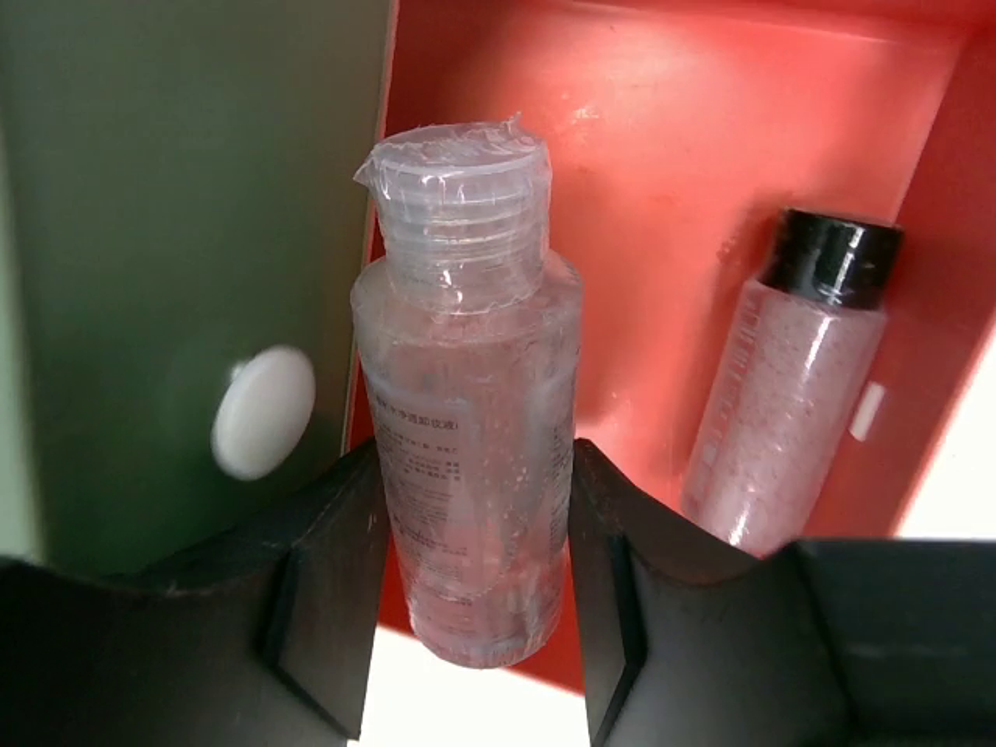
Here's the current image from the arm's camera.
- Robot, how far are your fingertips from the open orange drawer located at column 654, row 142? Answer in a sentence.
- The open orange drawer is located 9.8 centimetres from the end effector's fingertips.
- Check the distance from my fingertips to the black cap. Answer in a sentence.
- The Euclidean distance from the gripper fingertips to the black cap is 9.4 centimetres.
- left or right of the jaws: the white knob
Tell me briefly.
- The white knob is positioned to the gripper's left.
